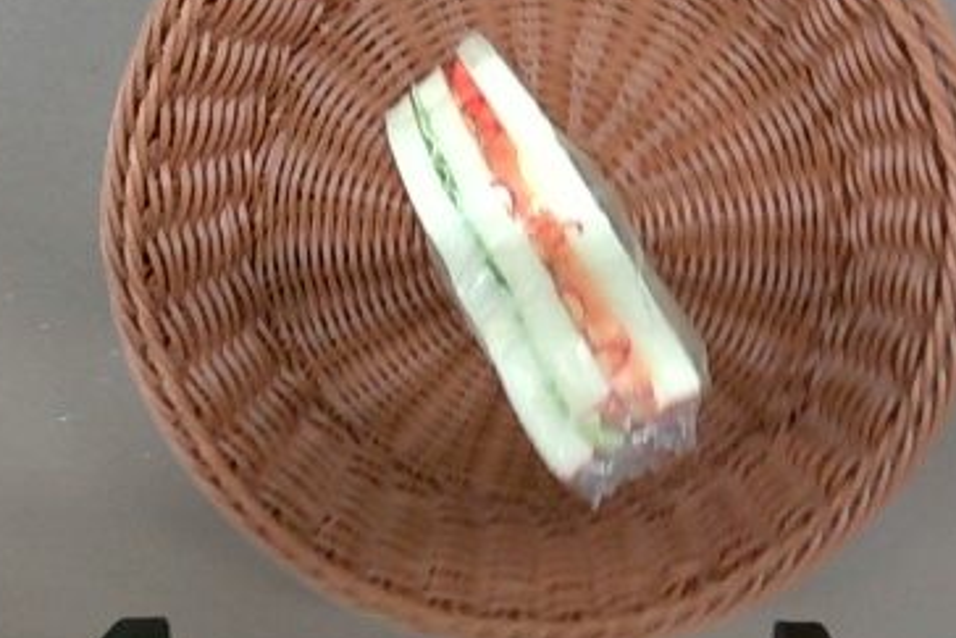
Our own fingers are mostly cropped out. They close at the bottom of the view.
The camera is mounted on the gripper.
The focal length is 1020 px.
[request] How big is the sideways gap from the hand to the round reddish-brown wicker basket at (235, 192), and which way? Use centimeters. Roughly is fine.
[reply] left 10
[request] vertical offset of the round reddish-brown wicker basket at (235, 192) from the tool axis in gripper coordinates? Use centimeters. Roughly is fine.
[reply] up 6
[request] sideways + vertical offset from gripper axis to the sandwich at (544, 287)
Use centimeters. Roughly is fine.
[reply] right 1; up 4
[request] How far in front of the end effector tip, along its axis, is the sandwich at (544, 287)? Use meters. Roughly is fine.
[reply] 0.13
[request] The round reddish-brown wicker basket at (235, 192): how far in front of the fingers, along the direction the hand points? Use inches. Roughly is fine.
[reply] 9
